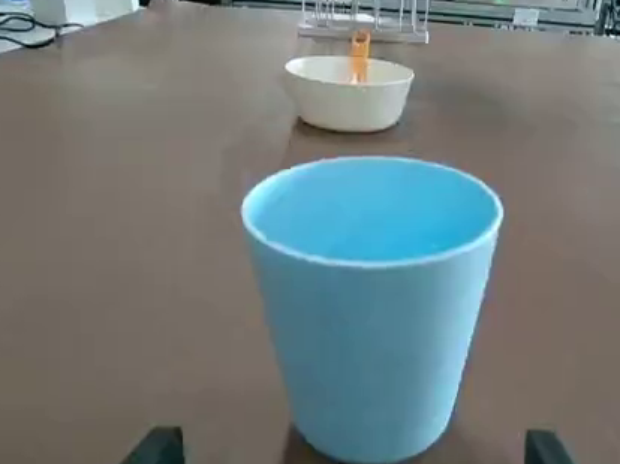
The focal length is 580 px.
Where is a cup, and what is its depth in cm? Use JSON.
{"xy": [373, 301], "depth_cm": 14.6}
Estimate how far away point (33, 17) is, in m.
0.984
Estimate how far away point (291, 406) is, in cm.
19.9
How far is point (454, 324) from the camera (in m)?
0.161
